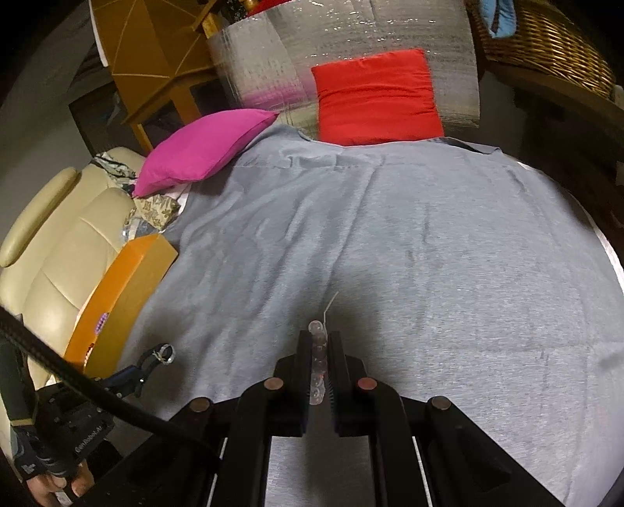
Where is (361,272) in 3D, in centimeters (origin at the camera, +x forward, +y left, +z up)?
(27.9, -5.3, 0.3)

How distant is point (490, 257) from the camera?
239 mm

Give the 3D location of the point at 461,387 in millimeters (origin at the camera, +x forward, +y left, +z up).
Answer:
(167, -129, -99)

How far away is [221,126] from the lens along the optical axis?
0.53 metres

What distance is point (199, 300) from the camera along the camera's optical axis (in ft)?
1.10

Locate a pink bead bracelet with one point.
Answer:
(318, 362)

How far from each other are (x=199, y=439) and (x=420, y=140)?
76.3 centimetres

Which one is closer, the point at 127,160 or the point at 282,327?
the point at 282,327

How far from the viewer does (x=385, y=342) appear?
217mm

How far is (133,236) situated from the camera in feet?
1.92

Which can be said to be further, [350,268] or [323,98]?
[323,98]

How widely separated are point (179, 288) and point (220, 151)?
0.34m

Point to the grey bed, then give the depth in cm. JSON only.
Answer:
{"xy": [428, 241], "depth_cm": 28.2}

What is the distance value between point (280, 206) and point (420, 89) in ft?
1.99

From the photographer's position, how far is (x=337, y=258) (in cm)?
30.3

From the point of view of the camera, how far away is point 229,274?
1.154 ft

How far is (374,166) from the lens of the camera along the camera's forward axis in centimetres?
45.4

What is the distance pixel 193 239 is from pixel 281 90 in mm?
752

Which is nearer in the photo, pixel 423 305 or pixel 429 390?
pixel 429 390
